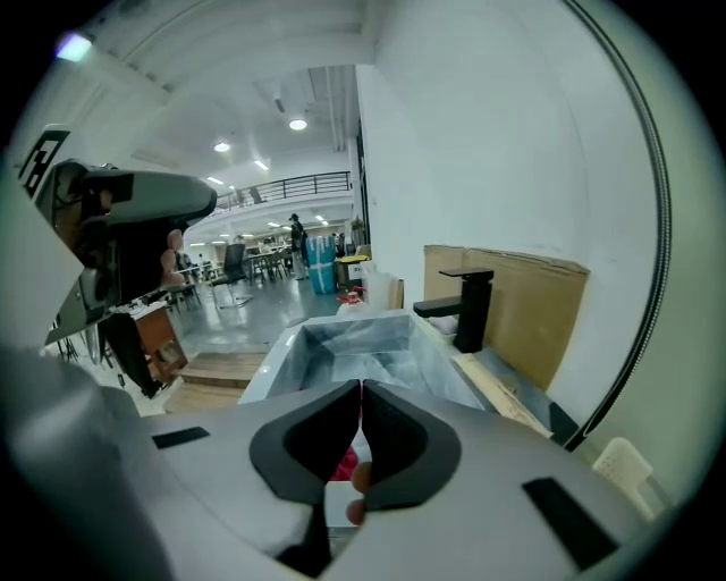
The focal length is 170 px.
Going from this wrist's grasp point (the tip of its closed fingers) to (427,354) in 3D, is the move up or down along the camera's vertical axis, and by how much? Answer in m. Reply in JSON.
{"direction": "down", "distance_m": 0.101}

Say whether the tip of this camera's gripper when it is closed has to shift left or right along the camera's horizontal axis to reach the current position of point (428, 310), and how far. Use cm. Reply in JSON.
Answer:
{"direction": "right", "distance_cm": 11.4}

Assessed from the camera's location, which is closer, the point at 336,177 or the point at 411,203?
the point at 411,203

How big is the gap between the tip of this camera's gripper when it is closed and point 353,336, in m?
0.43

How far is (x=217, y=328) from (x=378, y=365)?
7.444 ft

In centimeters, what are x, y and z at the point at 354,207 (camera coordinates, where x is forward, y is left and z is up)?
(490.6, 30.7, 270.0)

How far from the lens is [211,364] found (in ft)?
3.69

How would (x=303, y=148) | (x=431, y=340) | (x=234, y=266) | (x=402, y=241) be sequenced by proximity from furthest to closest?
1. (x=303, y=148)
2. (x=234, y=266)
3. (x=402, y=241)
4. (x=431, y=340)

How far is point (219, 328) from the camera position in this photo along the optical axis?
1743mm

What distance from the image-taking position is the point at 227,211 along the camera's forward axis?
4717mm

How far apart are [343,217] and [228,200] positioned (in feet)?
13.87

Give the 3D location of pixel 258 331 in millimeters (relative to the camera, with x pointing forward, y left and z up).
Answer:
(1667, 1157, -403)

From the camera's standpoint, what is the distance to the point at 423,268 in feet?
2.56

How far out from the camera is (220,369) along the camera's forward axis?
108.9 cm

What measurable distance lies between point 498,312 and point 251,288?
401.1cm

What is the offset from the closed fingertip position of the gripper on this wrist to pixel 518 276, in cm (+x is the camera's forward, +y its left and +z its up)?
(15.5, -30.3, 8.9)

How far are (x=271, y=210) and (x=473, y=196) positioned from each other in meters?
6.48

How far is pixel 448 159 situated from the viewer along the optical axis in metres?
0.45

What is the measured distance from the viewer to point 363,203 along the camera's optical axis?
469.0 cm

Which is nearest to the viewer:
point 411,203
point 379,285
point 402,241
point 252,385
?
point 252,385

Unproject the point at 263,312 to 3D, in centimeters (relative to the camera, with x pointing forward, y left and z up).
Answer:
(213.0, 137.3, -24.2)

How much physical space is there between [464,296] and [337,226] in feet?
19.71

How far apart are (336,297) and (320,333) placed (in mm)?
1915

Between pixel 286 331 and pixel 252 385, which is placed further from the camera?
pixel 286 331

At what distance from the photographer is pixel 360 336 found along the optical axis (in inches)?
20.92

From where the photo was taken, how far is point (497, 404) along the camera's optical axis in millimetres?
182

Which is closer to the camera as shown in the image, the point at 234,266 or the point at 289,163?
the point at 234,266
